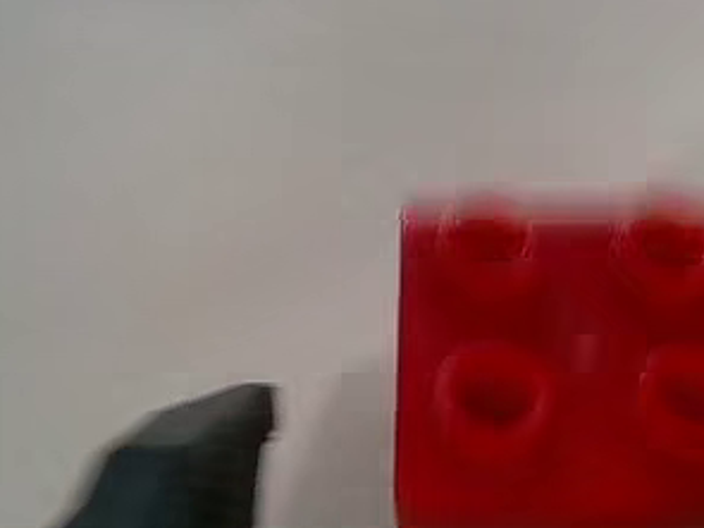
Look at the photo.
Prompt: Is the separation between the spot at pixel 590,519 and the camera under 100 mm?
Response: Yep

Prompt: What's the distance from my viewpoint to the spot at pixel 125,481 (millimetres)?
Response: About 76 mm

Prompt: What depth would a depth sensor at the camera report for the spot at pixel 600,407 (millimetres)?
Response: About 82 mm

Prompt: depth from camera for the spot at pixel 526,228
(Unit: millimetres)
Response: About 91 mm

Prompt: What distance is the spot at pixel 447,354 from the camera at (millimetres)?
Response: About 86 mm

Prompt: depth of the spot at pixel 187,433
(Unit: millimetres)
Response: About 86 mm

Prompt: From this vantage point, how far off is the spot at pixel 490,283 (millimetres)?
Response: About 88 mm

